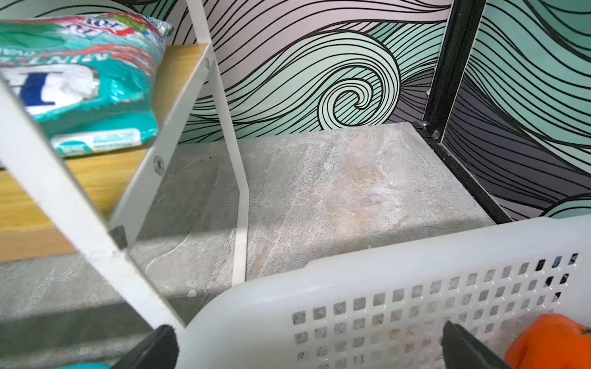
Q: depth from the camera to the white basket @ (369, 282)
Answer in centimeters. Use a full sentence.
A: The range from the camera to the white basket @ (369, 282) is 12 centimeters.
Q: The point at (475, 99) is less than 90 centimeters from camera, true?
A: yes
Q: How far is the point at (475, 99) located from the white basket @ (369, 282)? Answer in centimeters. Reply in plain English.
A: Straight-line distance, the point at (475, 99) to the white basket @ (369, 282): 38 centimeters.
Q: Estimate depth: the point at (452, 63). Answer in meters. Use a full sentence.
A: Relative to the camera, the point at (452, 63) sits at a depth of 0.40 meters.
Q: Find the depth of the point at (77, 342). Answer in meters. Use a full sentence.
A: Looking through the camera, the point at (77, 342) is about 0.22 meters away.
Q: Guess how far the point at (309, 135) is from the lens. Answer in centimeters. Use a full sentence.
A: Along the camera's viewing axis, the point at (309, 135) is 43 centimeters out.
